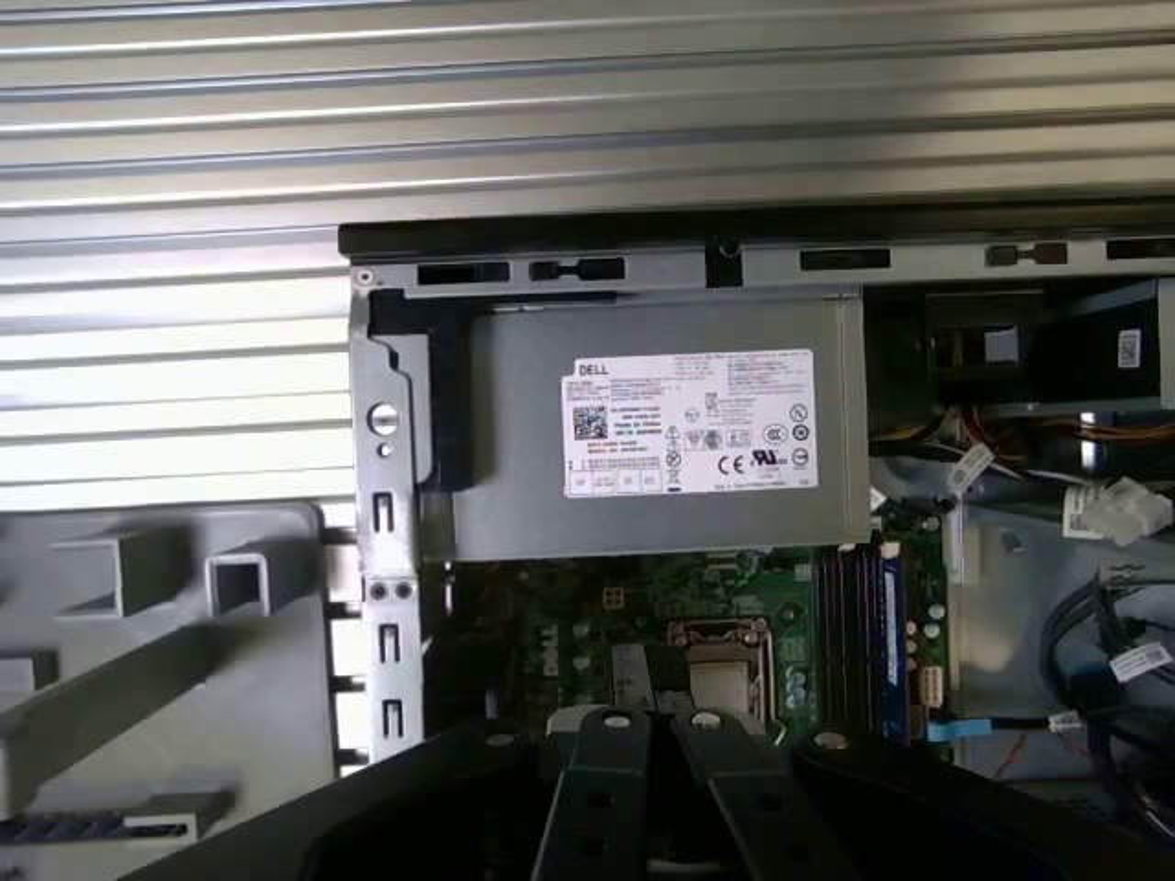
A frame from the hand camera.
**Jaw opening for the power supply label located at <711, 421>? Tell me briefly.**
roughly 1.7 inches

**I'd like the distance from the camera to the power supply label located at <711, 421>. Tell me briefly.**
I'd say 8.8 inches.

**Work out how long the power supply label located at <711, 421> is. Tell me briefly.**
3.0 inches end to end.

